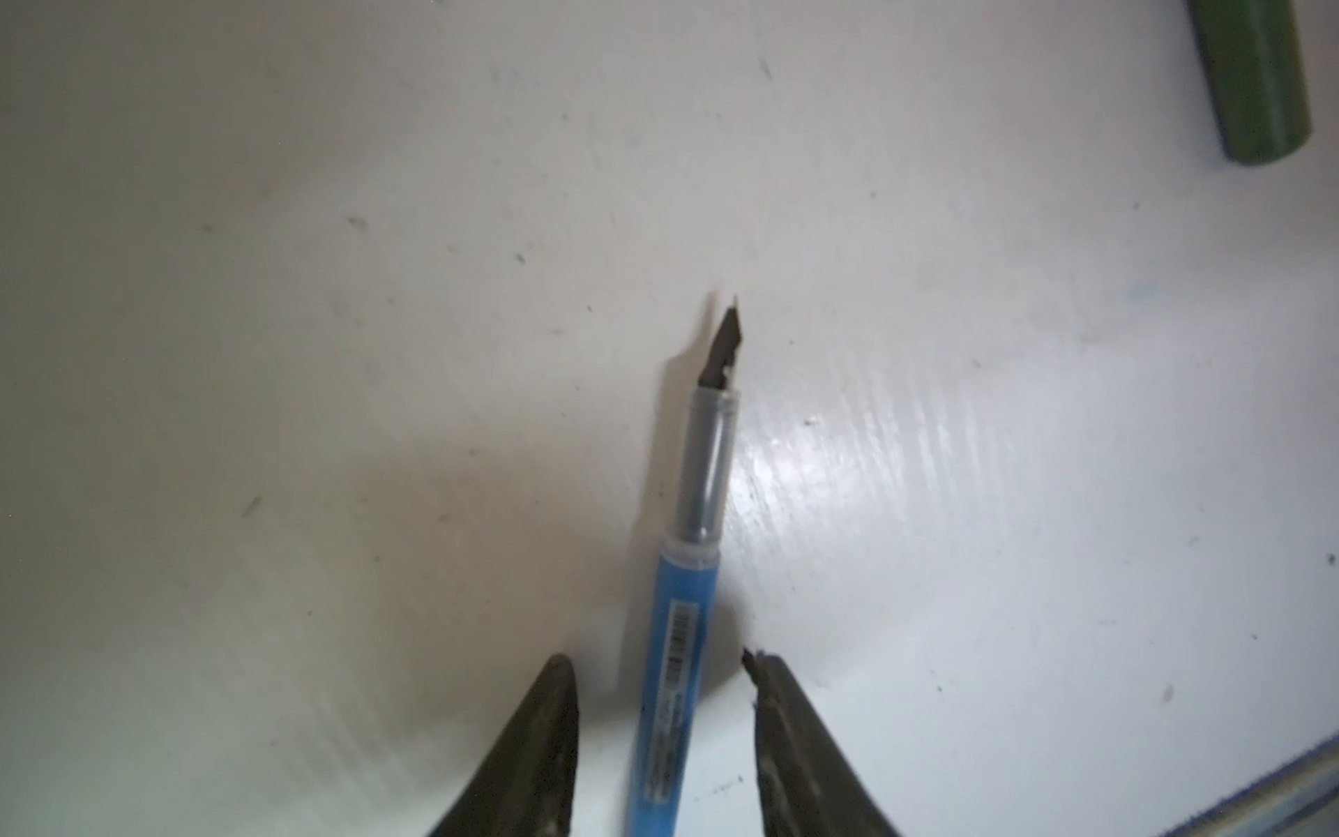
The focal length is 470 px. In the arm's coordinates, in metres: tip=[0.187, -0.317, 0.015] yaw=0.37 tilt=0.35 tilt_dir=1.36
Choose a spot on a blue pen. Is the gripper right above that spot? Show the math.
Blue pen: at (690, 547)
Where the gripper would land: (663, 680)
Gap right in the image ~ 0.006 m
Gap up in the image ~ 0.027 m
Image right, in the arm's axes = (cos(yaw), sin(yaw)) = (cos(0.37), sin(0.37)) = (0.932, 0.362)
Image up, in the arm's axes = (-sin(yaw), cos(yaw)) = (-0.362, 0.932)
Move = gap right * image right + gap up * image up = 0.006 * (0.932, 0.362) + 0.027 * (-0.362, 0.932) = (-0.004, 0.027) m
Goal = tip + move = (0.187, -0.317) + (-0.004, 0.027) = (0.183, -0.290) m
Distance to move = sqrt((-0.004)**2 + 0.027**2) = 0.027 m
Lined up (within 0.02 m)? 0.027 >= 0.02, so no
